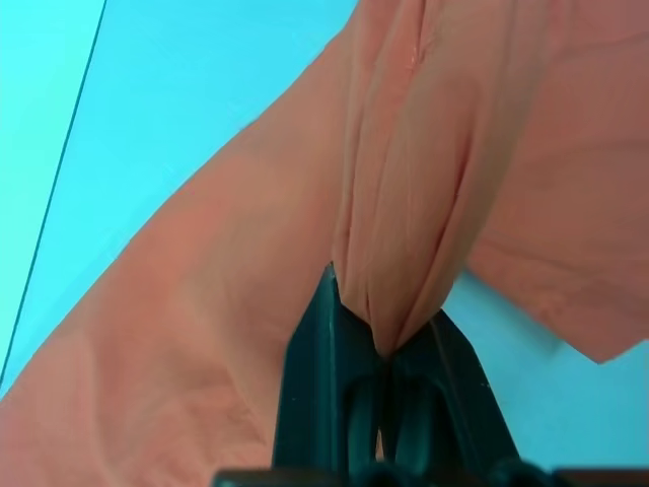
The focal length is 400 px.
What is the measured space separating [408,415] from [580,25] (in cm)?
17.1

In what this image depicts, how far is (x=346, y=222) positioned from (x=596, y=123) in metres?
0.139

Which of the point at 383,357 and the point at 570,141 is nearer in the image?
the point at 383,357

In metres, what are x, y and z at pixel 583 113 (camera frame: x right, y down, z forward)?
(0.102, -0.052, 0.157)

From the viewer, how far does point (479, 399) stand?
60 mm

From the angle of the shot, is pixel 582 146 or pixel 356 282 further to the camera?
pixel 582 146

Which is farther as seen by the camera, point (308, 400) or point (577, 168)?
point (577, 168)

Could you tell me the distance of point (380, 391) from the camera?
66mm

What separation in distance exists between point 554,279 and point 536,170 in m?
0.044

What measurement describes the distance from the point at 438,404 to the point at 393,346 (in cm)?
1.1

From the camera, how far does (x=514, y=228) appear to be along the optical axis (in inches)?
6.06

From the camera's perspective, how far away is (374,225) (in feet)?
0.217

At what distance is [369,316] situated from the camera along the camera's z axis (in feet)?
0.220

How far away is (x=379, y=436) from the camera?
0.065 meters

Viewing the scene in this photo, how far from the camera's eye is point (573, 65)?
0.158 metres

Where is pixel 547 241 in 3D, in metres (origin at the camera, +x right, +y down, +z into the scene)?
(0.083, -0.001, 0.150)

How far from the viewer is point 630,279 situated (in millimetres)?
145

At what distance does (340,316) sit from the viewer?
6.7 cm

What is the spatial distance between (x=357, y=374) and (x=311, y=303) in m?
0.015

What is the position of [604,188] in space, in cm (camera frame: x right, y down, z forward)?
(10.7, -2.2, 15.3)
